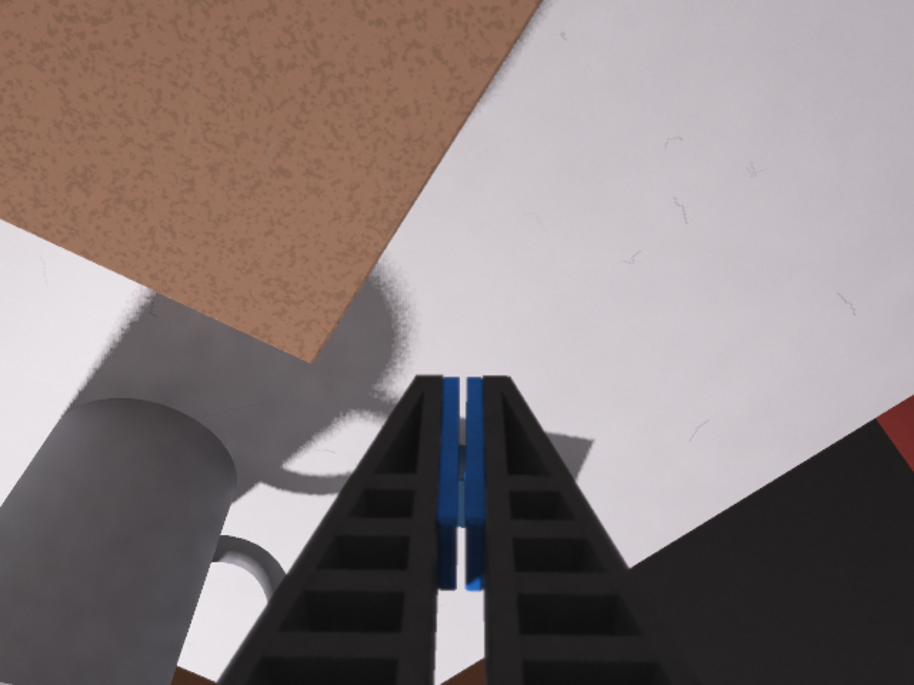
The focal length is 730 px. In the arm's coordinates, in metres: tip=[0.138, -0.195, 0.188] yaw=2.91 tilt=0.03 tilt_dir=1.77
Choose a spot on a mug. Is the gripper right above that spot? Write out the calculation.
Mug: pixel (114, 545)
Spot straight below the gripper: (459, 120)
Error right in the picture ≈ -0.105 m
Error up in the picture ≈ -0.109 m
Picture right, in the arm's axes = (cos(yaw), sin(yaw)) = (cos(2.91), sin(2.91)) = (-0.973, 0.230)
Picture up, in the arm's axes = (-sin(yaw), cos(yaw)) = (-0.230, -0.973)
Move = error right * picture right + error up * picture up = -0.105 * (-0.973, 0.230) + (-0.109) * (-0.230, -0.973) = (0.127, 0.082) m
Goal = tip + move = (0.138, -0.195) + (0.127, 0.082) = (0.265, -0.113) m
Distance to move = sqrt(0.127^2 + 0.082^2) = 0.151 m
Lined up (within 0.02 m)? 0.151 >= 0.02, so no
